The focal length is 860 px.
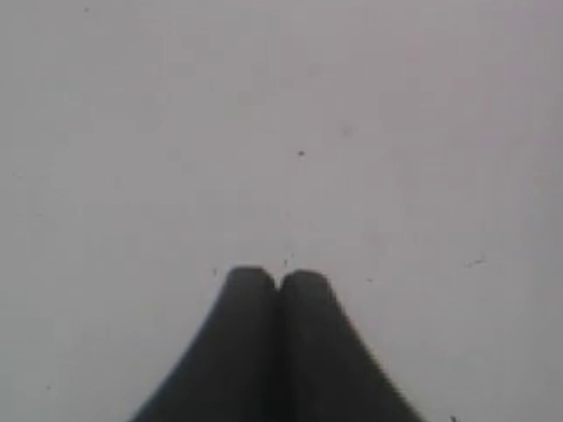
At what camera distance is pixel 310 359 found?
0.094m

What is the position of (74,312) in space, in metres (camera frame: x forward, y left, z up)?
(0.296, 0.069, -0.033)

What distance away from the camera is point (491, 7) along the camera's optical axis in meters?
0.327

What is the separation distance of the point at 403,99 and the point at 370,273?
66 mm

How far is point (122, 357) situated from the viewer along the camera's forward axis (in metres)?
0.293

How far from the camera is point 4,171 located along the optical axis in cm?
30.6

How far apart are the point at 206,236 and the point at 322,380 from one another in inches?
8.47

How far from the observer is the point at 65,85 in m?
0.314

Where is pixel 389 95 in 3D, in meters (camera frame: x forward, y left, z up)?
(0.317, -0.040, 0.042)

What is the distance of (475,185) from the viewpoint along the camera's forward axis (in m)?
0.310

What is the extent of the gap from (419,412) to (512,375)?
0.110ft

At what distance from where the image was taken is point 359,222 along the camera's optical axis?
1.003ft

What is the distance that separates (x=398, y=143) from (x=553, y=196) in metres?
0.057

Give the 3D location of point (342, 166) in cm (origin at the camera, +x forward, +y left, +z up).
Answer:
(31.0, -2.2, 1.6)

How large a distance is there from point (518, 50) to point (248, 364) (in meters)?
0.259

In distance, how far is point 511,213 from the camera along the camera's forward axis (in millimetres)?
308

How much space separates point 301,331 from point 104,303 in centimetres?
20.7

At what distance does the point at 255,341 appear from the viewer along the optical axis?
0.320ft
